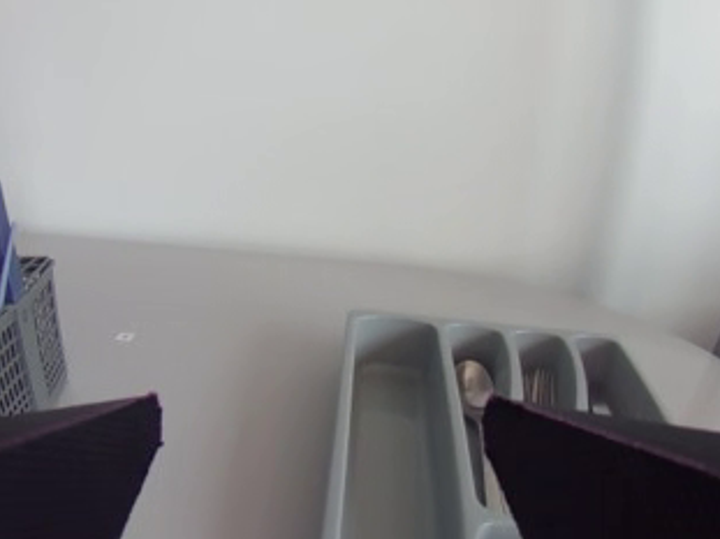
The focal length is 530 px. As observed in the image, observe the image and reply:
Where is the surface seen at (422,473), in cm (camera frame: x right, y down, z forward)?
(5.0, 15.7, 38.4)

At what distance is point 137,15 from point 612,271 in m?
0.836

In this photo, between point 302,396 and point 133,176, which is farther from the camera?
point 133,176

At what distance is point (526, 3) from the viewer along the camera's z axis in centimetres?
64.4

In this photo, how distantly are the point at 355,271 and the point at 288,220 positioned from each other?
0.414 feet

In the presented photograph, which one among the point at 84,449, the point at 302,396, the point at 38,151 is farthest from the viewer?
the point at 38,151

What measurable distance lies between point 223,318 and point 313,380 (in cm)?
15.2

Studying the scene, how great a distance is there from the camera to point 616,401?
1.495ft

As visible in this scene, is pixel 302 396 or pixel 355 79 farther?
pixel 355 79

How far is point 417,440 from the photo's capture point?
0.420 meters

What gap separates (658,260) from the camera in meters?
0.802

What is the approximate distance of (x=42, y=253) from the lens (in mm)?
680

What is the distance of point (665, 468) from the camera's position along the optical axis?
0.169 feet

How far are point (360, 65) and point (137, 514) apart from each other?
600 millimetres

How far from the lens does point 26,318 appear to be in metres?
0.333

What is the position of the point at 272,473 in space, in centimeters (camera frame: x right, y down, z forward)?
(-6.5, 15.3, 37.1)

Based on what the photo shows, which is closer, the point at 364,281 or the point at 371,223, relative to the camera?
the point at 364,281

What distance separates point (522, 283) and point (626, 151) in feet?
0.877

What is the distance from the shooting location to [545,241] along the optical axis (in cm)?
78.8

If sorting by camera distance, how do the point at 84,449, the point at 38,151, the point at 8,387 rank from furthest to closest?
the point at 38,151
the point at 8,387
the point at 84,449

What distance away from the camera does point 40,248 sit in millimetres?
692

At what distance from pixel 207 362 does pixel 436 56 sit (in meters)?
0.495

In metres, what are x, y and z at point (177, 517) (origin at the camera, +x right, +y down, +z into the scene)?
(-0.123, 0.170, 0.316)
